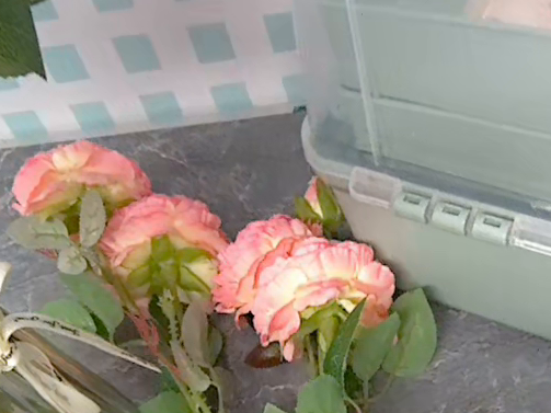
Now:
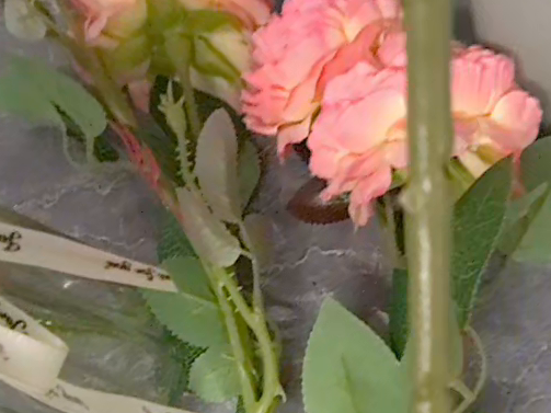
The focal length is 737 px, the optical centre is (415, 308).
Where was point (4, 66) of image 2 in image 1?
[57, 298]
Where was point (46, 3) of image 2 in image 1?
[87, 250]
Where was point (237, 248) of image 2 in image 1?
[208, 380]
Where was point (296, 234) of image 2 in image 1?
[252, 379]
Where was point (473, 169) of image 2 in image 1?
[348, 307]
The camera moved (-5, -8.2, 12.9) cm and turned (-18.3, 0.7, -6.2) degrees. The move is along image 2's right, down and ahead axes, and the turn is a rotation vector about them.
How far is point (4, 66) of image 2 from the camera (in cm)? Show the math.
Match in image 1: (57, 298)
Lens distortion: small, but non-square pixels can throw off triangulation
Estimated depth ≈ 32.9 cm
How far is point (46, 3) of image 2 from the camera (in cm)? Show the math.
Match in image 1: (87, 250)
Lens distortion: small, but non-square pixels can throw off triangulation
Estimated depth ≈ 27.0 cm
